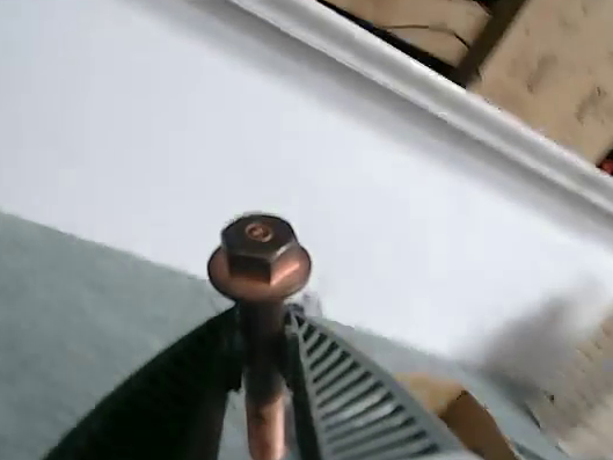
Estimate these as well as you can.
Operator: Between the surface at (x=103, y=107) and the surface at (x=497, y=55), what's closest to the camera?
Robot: the surface at (x=103, y=107)
